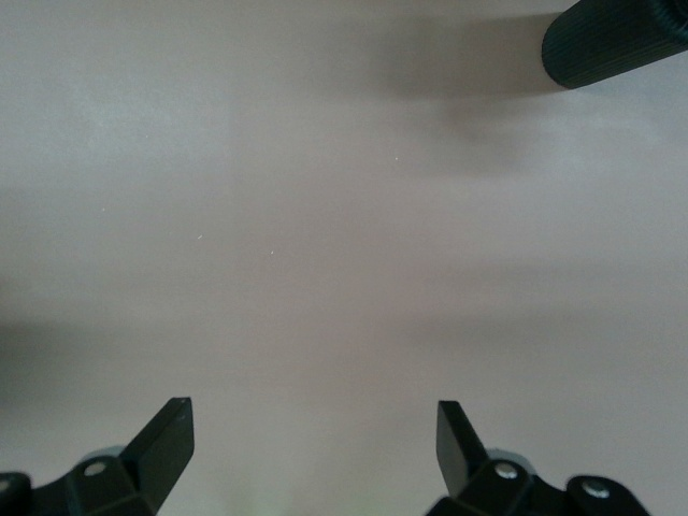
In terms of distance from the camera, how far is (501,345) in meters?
0.62

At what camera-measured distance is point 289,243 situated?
574mm

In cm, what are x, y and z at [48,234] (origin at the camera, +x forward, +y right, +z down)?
(55.7, -40.3, -3.4)

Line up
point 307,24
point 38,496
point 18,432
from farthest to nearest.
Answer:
point 18,432, point 307,24, point 38,496

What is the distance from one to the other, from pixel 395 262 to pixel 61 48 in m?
0.51

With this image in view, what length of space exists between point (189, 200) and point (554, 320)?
1.800 feet

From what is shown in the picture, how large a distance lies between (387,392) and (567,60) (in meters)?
0.50

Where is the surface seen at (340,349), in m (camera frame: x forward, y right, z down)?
(0.609, -0.009, 0.132)

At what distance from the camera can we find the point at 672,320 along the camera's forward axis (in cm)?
62.3

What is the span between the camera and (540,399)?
63.9 centimetres

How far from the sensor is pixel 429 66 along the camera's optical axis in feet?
1.76

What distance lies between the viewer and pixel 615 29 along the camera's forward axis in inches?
15.18

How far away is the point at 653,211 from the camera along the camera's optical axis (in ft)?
1.93

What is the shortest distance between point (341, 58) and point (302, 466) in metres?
0.59

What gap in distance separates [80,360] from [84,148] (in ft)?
0.98

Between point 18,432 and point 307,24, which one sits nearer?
point 307,24

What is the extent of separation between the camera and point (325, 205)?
566 millimetres

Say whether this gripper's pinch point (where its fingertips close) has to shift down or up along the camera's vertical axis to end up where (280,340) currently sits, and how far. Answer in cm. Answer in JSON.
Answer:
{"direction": "down", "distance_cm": 5.7}

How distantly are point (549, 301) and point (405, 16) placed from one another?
1.443ft

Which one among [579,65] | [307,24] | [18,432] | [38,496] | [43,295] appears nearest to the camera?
[38,496]

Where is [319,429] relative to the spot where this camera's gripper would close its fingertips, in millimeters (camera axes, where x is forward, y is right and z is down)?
(470, -30, 200)

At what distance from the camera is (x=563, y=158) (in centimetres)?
56.7

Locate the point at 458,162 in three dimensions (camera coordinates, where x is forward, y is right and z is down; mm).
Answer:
(562, 151, -131)

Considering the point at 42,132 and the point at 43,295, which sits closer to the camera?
the point at 42,132

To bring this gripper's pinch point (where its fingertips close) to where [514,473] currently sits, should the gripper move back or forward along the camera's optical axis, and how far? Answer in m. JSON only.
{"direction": "back", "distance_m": 0.060}

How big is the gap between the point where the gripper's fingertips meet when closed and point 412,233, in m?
0.44
